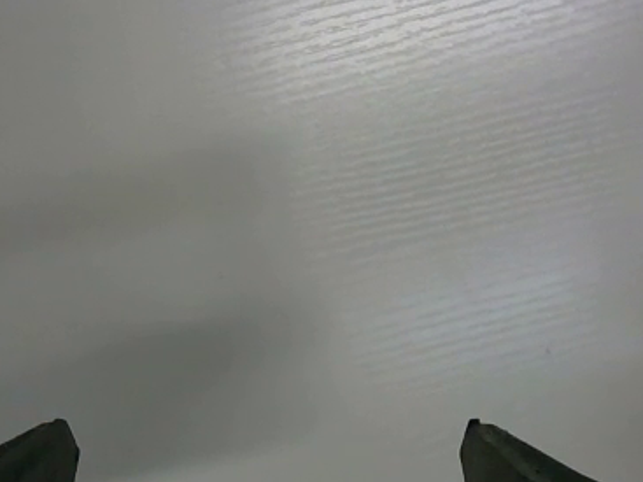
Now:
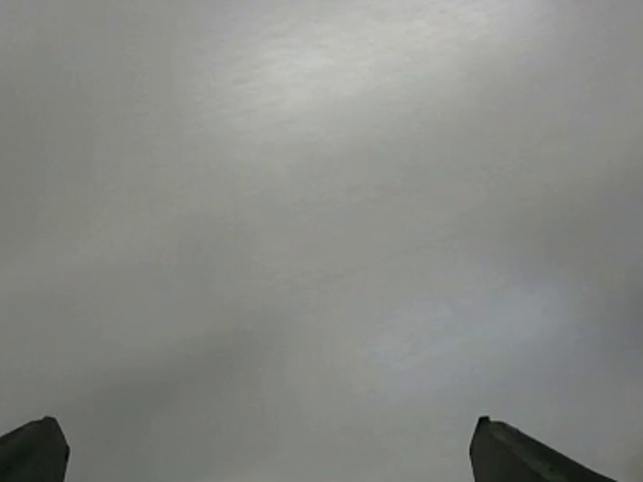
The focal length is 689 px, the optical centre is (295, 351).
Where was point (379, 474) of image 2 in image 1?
out of view
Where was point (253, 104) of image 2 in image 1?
[385, 182]
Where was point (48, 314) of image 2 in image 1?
[134, 381]
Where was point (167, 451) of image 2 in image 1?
out of view
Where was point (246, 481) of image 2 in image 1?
out of view
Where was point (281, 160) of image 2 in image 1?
[404, 243]
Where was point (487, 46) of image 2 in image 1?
out of view
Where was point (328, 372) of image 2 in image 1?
[413, 458]
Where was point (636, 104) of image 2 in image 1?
out of view
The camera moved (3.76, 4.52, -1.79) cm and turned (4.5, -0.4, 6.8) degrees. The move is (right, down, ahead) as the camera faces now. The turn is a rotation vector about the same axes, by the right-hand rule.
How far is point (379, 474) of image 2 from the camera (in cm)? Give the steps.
Match in image 1: out of view, so can't triangulate
Depth ≈ 28.5 cm
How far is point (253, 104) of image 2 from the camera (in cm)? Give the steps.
Match in image 1: (385, 182)
Lens distortion: small
With the camera's turn undone = (385, 182) rotated by (-4.5, 0.4, -6.8) degrees = (371, 229)
Shift in y = 229 − 104 = 125 px
Pixels from centre = 229 − 351 = -122 px
Depth = (focal length × move down − pixels from centre × move ahead) ÷ shift = (689 × 4.52 − (-122) × (-1.79)) ÷ 125 = (3114.28 − 218.38) ÷ 125 = 2895.9 ÷ 125 = 23.2 cm
